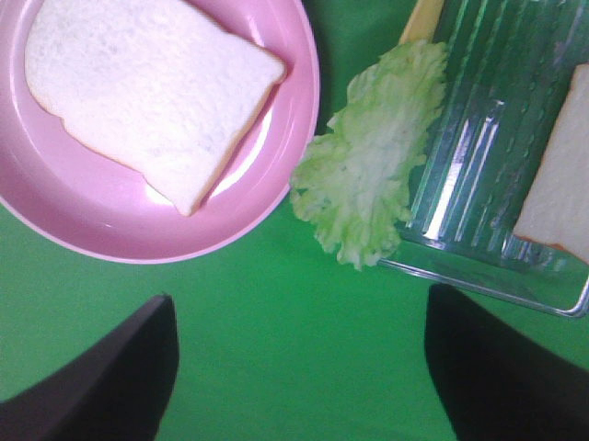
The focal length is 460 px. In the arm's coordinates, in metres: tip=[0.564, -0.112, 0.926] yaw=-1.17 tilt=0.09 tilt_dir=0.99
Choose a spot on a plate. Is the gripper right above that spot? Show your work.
Plate: pixel (86, 202)
Where the gripper would land: (300, 212)
Gap right in the image ≈ -0.133 m
Gap up in the image ≈ -0.019 m (measured parallel to the ground, though from here the point appears above the landing spot)
Image right, in the arm's axes = (cos(yaw), sin(yaw)) = (cos(-1.17), sin(-1.17)) = (0.390, -0.921)
Image up, in the arm's axes = (-sin(yaw), cos(yaw)) = (0.921, 0.390)
Move = gap right × image right + gap up × image up = -0.133 × (0.390, -0.921) + (-0.019) × (0.921, 0.390) = (-0.069, 0.115) m
New position = tip + move = (0.564, -0.112) + (-0.069, 0.115) = (0.495, 0.003) m
Length of the move = √((-0.069)² + 0.115²) = 0.134 m
Lined up (within 0.02 m)? 0.134 ≥ 0.02, so no
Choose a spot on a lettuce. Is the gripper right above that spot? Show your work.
Lettuce: pixel (351, 176)
Where the gripper would land: (300, 212)
Gap right in the image ≈ 0.024 m
Gap up in the image ≈ 0.014 m
Image right, in the arm's axes = (cos(yaw), sin(yaw)) = (cos(-1.17), sin(-1.17)) = (0.390, -0.921)
Image up, in the arm's axes = (-sin(yaw), cos(yaw)) = (0.921, 0.390)
Move = gap right × image right + gap up × image up = 0.024 × (0.390, -0.921) + 0.014 × (0.921, 0.390) = (0.022, -0.017) m
New position = tip + move = (0.564, -0.112) + (0.022, -0.017) = (0.586, -0.129) m
Length of the move = √(0.022² + (-0.017)²) = 0.028 m
Lined up (within 0.02 m)? 0.028 ≥ 0.02, so no
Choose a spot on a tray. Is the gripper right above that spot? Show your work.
Tray: pixel (516, 50)
Where the gripper would land: (300, 212)
Gap right in the image ≈ 0.125 m
Gap up in the image ≈ 0.075 m
Image right, in the arm's axes = (cos(yaw), sin(yaw)) = (cos(-1.17), sin(-1.17)) = (0.390, -0.921)
Image up, in the arm's axes = (-sin(yaw), cos(yaw)) = (0.921, 0.390)
Move = gap right × image right + gap up × image up = 0.125 × (0.390, -0.921) + 0.075 × (0.921, 0.390) = (0.118, -0.086) m
New position = tip + move = (0.564, -0.112) + (0.118, -0.086) = (0.682, -0.198) m
Length of the move = √(0.118² + (-0.086)²) = 0.146 m
Lined up (within 0.02 m)? 0.146 ≥ 0.02, so no
